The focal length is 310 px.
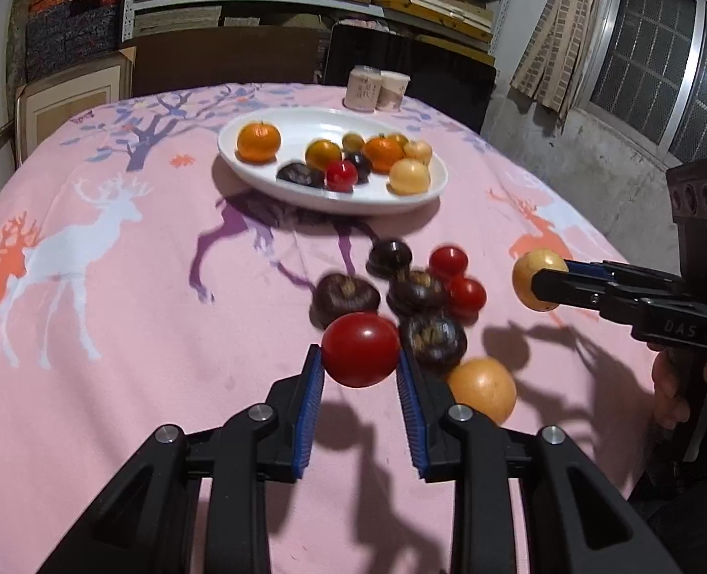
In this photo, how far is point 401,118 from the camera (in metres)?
0.566

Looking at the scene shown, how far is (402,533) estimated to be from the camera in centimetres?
11.1

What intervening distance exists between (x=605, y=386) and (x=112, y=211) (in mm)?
467

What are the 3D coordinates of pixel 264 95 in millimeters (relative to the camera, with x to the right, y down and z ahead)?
(-181, -381, 520)

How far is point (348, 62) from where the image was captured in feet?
3.686

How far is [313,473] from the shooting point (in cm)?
12.9

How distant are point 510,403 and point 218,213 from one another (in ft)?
0.851

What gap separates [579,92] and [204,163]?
180.2 centimetres

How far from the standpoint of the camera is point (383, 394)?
167 millimetres

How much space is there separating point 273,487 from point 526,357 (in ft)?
0.624

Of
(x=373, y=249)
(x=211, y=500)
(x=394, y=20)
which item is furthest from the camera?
(x=394, y=20)

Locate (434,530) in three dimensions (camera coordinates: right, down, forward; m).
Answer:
(0.038, 0.119, 0.113)

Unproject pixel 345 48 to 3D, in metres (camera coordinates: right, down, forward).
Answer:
(-0.041, -1.038, 1.070)

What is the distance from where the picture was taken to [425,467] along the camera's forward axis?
6.5cm

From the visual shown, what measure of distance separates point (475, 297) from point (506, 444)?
0.150 metres

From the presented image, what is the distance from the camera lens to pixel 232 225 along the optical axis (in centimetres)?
23.9

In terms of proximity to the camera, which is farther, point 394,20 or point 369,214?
point 394,20

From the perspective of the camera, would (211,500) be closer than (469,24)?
Yes

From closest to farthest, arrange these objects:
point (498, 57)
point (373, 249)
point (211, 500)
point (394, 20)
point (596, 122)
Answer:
point (211, 500) < point (373, 249) < point (596, 122) < point (394, 20) < point (498, 57)

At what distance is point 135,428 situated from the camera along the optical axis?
0.116 m

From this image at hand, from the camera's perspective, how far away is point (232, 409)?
0.466ft

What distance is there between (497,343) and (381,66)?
4.720 feet
